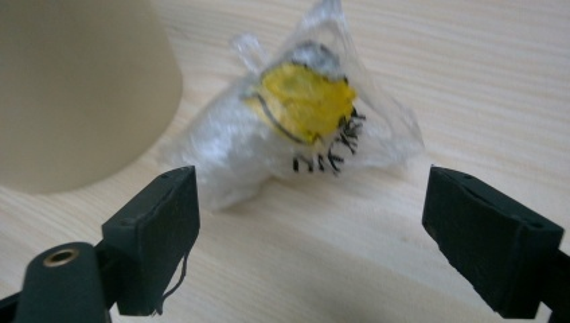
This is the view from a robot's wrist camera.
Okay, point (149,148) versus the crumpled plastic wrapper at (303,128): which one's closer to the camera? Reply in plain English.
It's the crumpled plastic wrapper at (303,128).
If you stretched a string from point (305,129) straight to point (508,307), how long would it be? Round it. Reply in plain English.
About 9 cm apart.
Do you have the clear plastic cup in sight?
no
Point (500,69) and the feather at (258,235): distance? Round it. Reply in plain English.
I'd need a view that shows the feather, and this one doesn't.
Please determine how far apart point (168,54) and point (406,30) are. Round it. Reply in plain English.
Approximately 17 cm.
